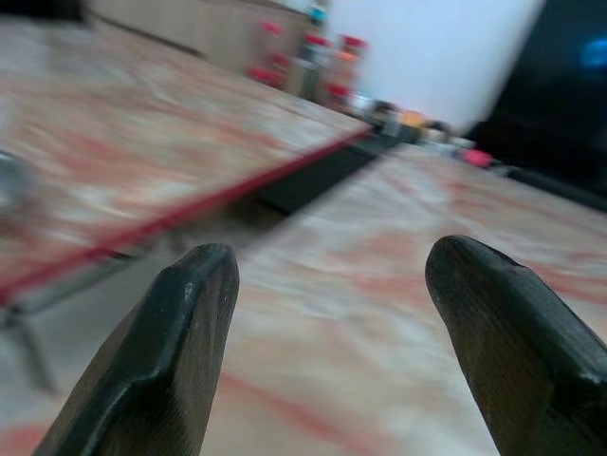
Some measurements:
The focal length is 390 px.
Which is the more distant of the spot at pixel x=97, y=227 and the spot at pixel x=263, y=340?
The spot at pixel x=97, y=227 sits farther back.
What depth does the camera see the spot at pixel x=377, y=415 at, in centimeters? A rough figure will do.
Estimated at 23cm.
Please give distance of the spot at pixel x=81, y=389 from the spot at pixel x=377, y=415. Measure in centimeters. A rough figure will do.
I'd say 21cm.
I want the one farther from the camera, the spot at pixel x=94, y=229 or the spot at pixel x=318, y=375.
The spot at pixel x=94, y=229 is farther.
So how far away from us is the spot at pixel x=81, y=389 in this picture, in centimeters? A rough figure will do.
That's 6cm.
